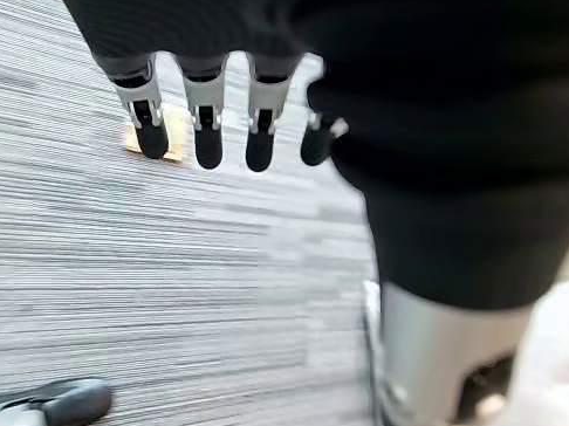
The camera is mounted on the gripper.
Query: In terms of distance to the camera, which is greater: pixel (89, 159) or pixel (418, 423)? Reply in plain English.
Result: That would be pixel (89, 159).
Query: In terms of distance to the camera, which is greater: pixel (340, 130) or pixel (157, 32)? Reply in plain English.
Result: That would be pixel (340, 130).
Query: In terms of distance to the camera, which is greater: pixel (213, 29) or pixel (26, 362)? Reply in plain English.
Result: That would be pixel (26, 362).
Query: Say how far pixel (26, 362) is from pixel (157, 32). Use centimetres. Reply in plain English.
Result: Best guess: 61.6 centimetres.
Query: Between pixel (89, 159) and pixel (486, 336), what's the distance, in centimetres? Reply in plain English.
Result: ~66.0 centimetres
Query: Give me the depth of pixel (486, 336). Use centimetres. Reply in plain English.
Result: Close to 7.4 centimetres.
